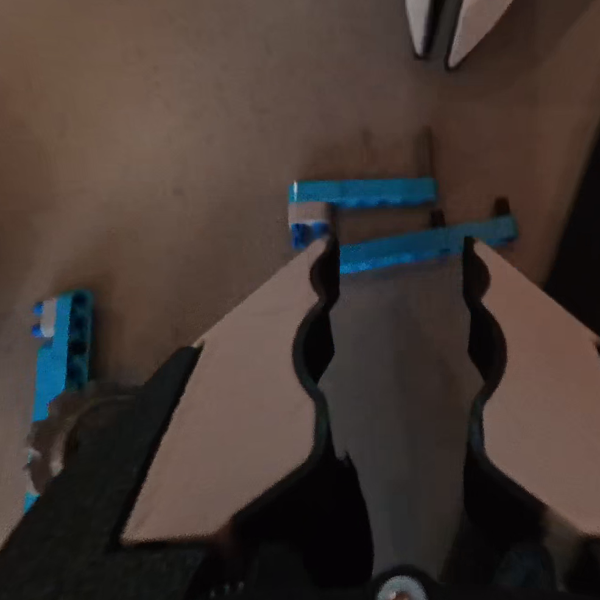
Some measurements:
Prompt: How far into the scene is the surface at (452, 436), counting from the camera?
Response: Around 0.159 m.

Prompt: In this image, which is closer: the surface at (371, 161) or the surface at (557, 581)?
Response: The surface at (557, 581).

Prompt: The surface at (438, 5) closer than the surface at (365, 76)?
Response: Yes.

Prompt: Less than 0.28 m from the camera: is that where the surface at (31, 471) is?
Response: Yes.

Prompt: distance camera the surface at (38, 359)
Response: Around 0.191 m.

